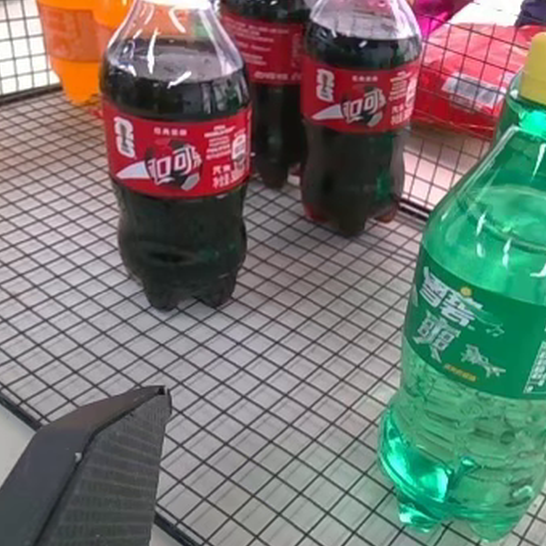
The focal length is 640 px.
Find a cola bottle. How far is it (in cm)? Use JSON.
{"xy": [172, 79], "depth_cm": 24.5}
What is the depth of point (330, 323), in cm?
33.2
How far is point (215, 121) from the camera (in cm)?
25.6
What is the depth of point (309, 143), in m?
0.347
